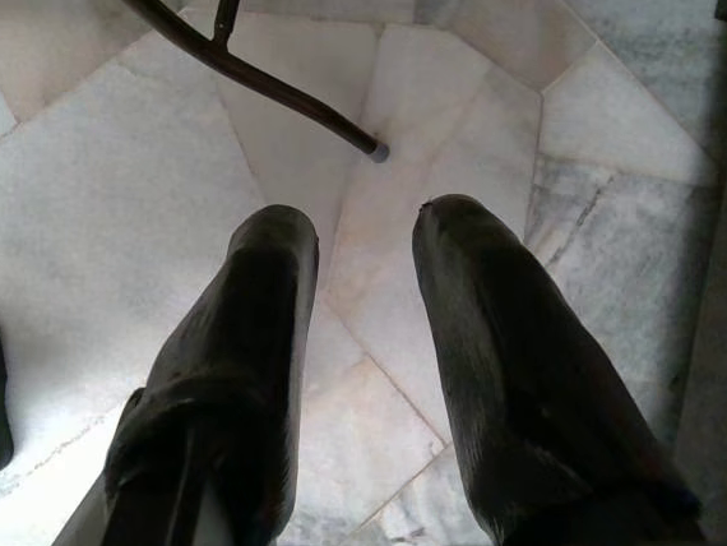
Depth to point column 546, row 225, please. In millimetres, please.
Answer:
691 millimetres.
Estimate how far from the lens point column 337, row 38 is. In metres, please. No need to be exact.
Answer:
0.64 metres.
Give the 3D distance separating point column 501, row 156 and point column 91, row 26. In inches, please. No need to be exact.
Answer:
21 inches.
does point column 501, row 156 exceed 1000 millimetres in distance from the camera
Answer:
No.
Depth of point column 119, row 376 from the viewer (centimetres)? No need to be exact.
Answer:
60 centimetres.
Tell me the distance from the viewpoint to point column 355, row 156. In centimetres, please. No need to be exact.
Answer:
65 centimetres.
